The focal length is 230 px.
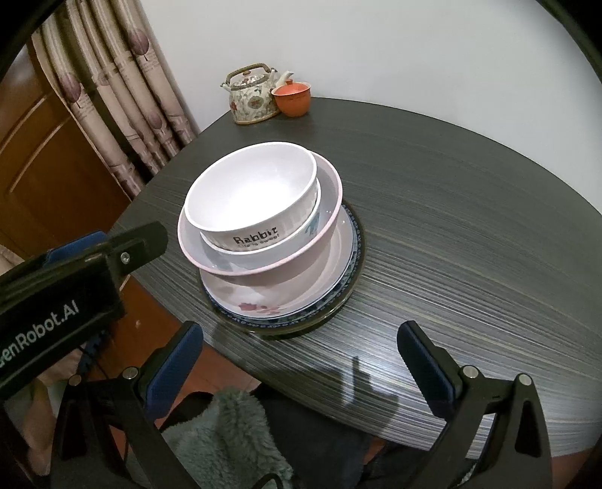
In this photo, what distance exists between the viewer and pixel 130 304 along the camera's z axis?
87.0 cm

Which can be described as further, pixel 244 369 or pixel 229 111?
pixel 229 111

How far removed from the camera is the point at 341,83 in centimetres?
44.1

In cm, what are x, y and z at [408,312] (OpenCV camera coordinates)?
(10.9, 5.8, 21.3)

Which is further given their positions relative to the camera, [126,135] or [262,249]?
[126,135]

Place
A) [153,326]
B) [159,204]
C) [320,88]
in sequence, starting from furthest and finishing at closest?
1. [153,326]
2. [320,88]
3. [159,204]

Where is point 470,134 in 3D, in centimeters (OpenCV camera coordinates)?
(36.8, -26.1, 35.3)

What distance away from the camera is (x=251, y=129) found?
0.46m

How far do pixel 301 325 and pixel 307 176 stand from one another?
125 millimetres

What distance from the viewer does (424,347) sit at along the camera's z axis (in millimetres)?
80

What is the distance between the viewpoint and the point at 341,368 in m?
0.20

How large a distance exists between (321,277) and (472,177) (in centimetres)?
30.9

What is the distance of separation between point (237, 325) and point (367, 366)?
12.6 centimetres

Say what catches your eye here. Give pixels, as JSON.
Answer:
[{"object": "stacked bowls", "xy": [256, 211]}]

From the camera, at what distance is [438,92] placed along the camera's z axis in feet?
1.11

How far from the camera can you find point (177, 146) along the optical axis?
80.0 cm

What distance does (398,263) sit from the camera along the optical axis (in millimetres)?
242

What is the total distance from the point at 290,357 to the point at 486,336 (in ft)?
0.69
